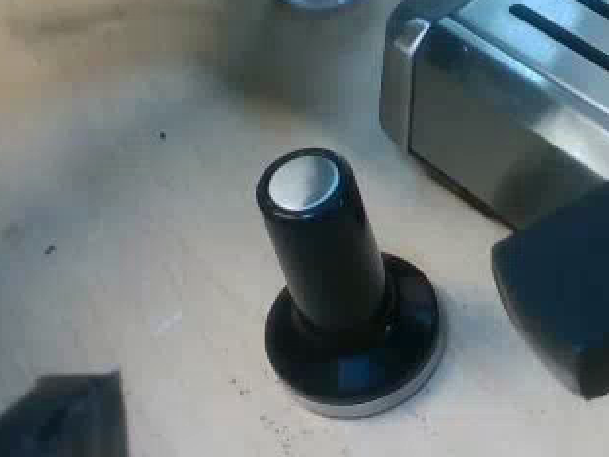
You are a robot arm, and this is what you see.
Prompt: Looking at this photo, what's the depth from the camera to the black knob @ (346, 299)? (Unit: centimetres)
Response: I'd say 31.1 cm.

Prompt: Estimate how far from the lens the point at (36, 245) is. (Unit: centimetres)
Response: About 39.7 cm from the camera.

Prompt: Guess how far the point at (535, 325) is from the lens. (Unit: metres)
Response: Roughly 0.148 m from the viewpoint.

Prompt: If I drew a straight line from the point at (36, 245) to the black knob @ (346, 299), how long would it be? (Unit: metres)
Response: Somewhere around 0.129 m.

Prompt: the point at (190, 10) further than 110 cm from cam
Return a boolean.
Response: false

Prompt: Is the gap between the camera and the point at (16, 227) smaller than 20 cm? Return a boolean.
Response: false

